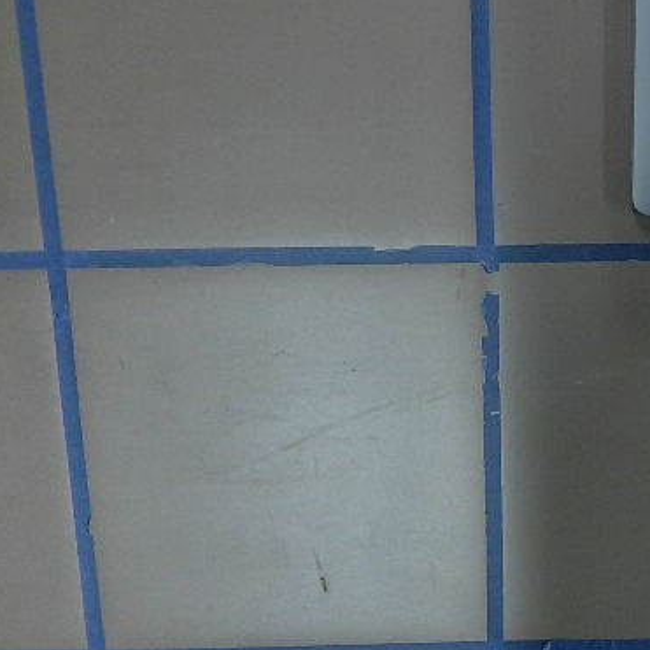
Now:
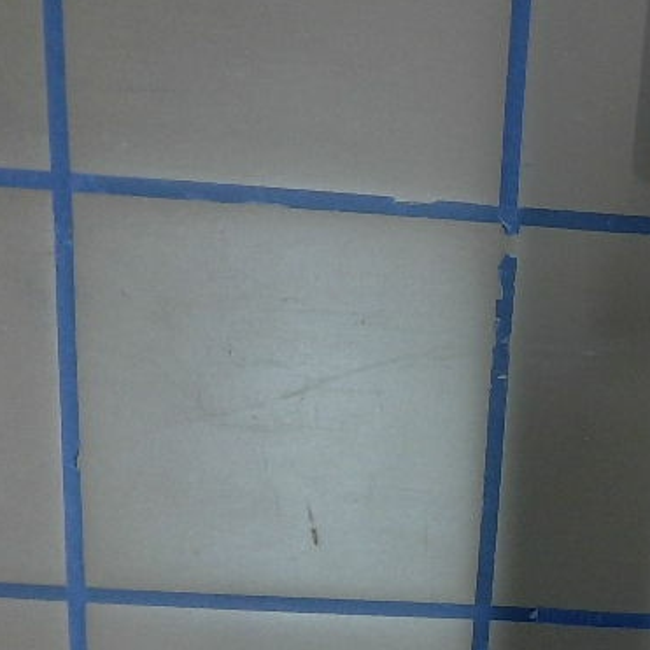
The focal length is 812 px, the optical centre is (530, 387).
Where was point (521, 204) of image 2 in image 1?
[497, 242]
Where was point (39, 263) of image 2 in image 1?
[39, 340]
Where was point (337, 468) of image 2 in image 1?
[340, 515]
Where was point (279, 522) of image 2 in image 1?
[288, 573]
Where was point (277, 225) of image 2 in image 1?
[263, 283]
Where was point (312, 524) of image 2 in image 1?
[321, 572]
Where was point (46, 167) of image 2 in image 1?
[39, 247]
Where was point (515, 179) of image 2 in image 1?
[490, 218]
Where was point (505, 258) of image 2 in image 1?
[487, 296]
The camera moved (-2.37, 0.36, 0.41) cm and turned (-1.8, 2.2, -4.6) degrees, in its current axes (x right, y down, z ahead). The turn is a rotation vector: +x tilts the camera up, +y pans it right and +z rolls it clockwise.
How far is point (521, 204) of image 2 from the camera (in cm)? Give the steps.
Same point in image 1: (497, 242)
Lens distortion: small
With the camera's turn undone = (497, 242) rotated by (1.8, -2.2, 4.6) degrees = (478, 212)
Parallax in x = 478 − 521 = -43 px
Pixels from centre = 478 − 530 = -52 px
Depth = (focal length × move right − pixels from centre × move ahead) ÷ parallax = (812 × (-2.37) − (-52) × 0.41) ÷ (-43) = (-1924.44 − (-21.32)) ÷ (-43) = -1903.12 ÷ (-43) = 44.3 cm
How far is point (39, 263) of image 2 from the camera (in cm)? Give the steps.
Same point in image 1: (39, 340)
Lens distortion: small
With the camera's turn undone = (39, 340) rotated by (1.8, -2.2, 4.6) degrees = (0, 271)
Parallax in x = 0 − 39 = -39 px
Pixels from centre = 0 − 530 = -530 px
Depth = (focal length × move right − pixels from centre × move ahead) ÷ parallax = (812 × (-2.37) − (-530) × 0.41) ÷ (-39) = (-1924.44 − (-217.3)) ÷ (-39) = -1707.14 ÷ (-39) = 43.8 cm
